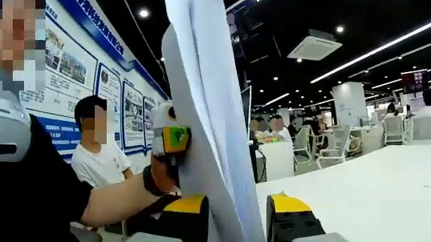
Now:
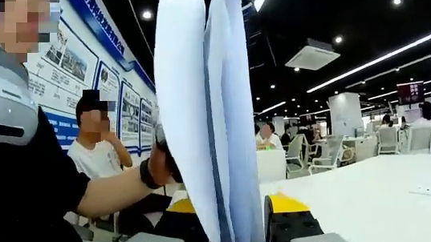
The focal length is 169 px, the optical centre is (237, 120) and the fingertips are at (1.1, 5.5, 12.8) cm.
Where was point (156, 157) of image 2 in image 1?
[157, 166]
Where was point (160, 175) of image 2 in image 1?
[164, 183]
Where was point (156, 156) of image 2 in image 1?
[157, 165]
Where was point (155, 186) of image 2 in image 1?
[160, 193]
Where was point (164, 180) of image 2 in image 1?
[168, 188]
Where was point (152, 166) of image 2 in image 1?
[155, 173]
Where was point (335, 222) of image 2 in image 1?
[342, 220]
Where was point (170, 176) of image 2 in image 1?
[174, 185]
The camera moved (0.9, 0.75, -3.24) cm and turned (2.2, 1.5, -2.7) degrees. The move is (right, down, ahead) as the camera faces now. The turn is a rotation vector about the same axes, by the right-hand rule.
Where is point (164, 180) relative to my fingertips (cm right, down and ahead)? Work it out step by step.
In image 1: (168, 188)
Lens distortion: noticeable, but triangulation still works here
Without the rotation = (168, 188) rotated by (-2.2, -1.5, 2.7) degrees = (158, 193)
Shift in y = 193 - 180 = 13 px
Pixels from centre = 193 - 120 = 73 px
Depth = (focal length × move down - pixels from centre × move ahead) / shift = (169 × 0.75 - 73 × (-3.24)) / 13 = (126.75 - (-236.52)) / 13 = 363.27 / 13 = 27.9 cm
Right of the camera ≈ -13.6 cm
Down from the camera ≈ 11.2 cm
From the fingertips = (right, down, depth) - fingertips = (-13.6, 11.2, 27.9) - (1.1, 5.5, 12.8) = (-14.7, 5.7, 15.1) cm
Would closing now pinch that exact spot? no
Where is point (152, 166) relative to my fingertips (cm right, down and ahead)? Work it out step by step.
In image 1: (155, 173)
Lens distortion: noticeable, but triangulation still works here
Without the rotation = (155, 173) rotated by (-2.2, -1.5, 2.7) degrees = (146, 177)
Shift in y = 177 - 166 = 11 px
Pixels from centre = 177 - 120 = 57 px
Depth = (focal length × move down - pixels from centre × move ahead) / shift = (169 × 0.75 - 57 × (-3.24)) / 11 = (126.75 - (-184.68)) / 11 = 311.43 / 11 = 28.3 cm
Right of the camera ≈ -15.9 cm
Down from the camera ≈ 8.6 cm
From the fingertips = (right, down, depth) - fingertips = (-15.9, 8.6, 28.3) - (1.1, 5.5, 12.8) = (-17.0, 3.1, 15.5) cm
Would closing now pinch that exact spot? no
